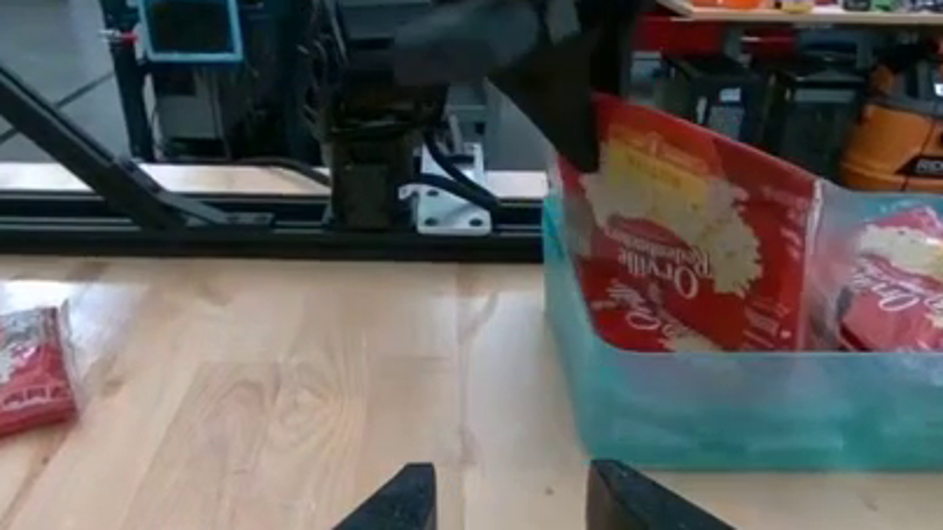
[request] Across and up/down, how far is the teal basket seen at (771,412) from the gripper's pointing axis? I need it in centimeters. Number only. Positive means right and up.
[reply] 13.1, -7.6
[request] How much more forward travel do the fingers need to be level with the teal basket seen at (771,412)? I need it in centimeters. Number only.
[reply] 19.4
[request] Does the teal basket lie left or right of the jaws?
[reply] right
